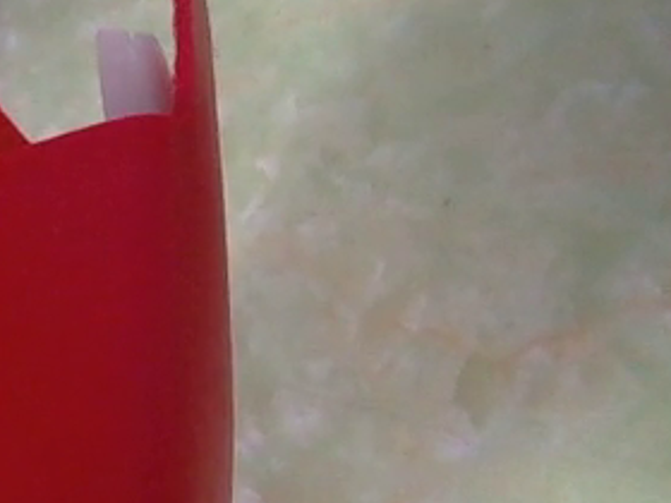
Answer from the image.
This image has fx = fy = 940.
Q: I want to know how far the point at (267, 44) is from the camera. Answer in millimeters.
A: 355 millimetres.
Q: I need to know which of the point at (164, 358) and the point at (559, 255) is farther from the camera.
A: The point at (559, 255).
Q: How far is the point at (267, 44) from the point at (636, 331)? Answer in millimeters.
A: 180 millimetres.
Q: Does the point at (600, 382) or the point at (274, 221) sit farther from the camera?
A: The point at (274, 221).
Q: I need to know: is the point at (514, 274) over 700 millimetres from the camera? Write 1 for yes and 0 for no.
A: 0
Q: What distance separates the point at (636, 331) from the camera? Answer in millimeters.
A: 239 millimetres.
